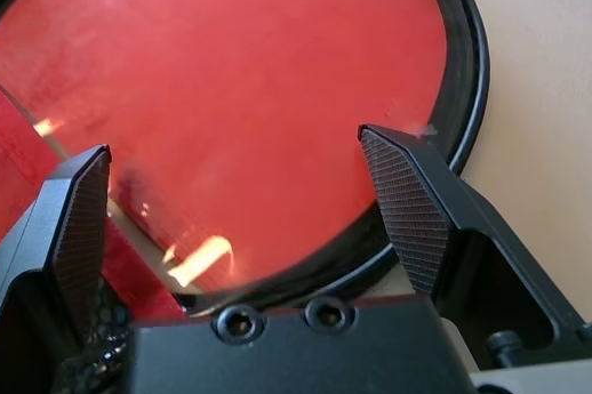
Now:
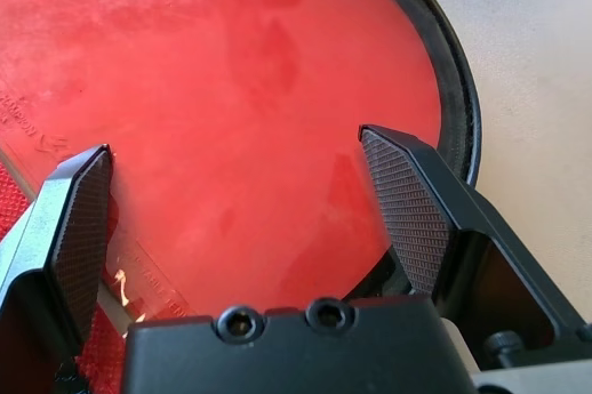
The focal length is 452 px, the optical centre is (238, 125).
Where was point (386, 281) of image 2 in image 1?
hidden
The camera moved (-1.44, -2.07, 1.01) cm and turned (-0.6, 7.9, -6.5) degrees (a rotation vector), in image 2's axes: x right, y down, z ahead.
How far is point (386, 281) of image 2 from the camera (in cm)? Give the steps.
Match in image 1: hidden, so can't triangulate
Depth by eye ≈ 12.4 cm
